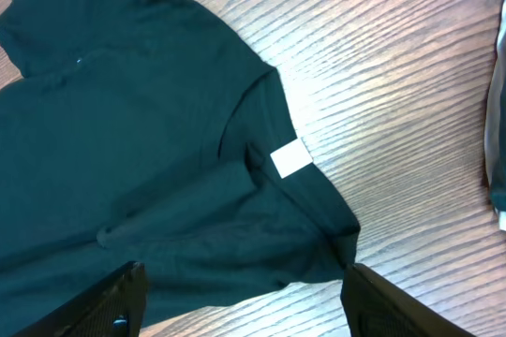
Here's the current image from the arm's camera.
Does the end effector need a leftward or rightward shift to align with the small white label located at (290, 157)? -> right
Give me the range from the camera to the small white label located at (290, 157). I need it in cm. Just the number. -> 30.3
Straight-line distance, gripper fingertips to the cloth located at (111, 171)? I need it in cm. Just the number. -> 29.5
